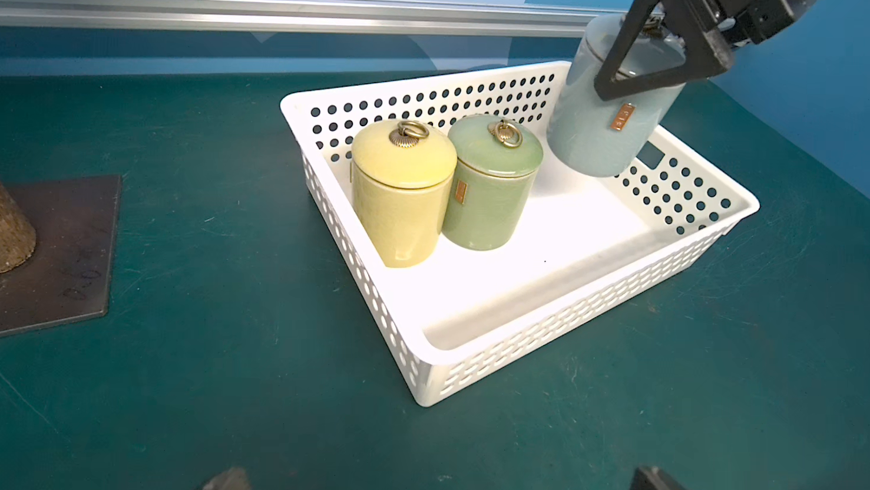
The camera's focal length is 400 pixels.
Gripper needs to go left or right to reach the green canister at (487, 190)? Right
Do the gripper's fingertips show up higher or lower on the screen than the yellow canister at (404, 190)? Lower
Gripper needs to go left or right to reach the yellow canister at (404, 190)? Left
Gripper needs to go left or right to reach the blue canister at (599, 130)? Right
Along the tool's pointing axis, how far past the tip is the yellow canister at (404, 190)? Approximately 0.197 metres
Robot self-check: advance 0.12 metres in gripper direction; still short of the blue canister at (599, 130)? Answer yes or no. Yes
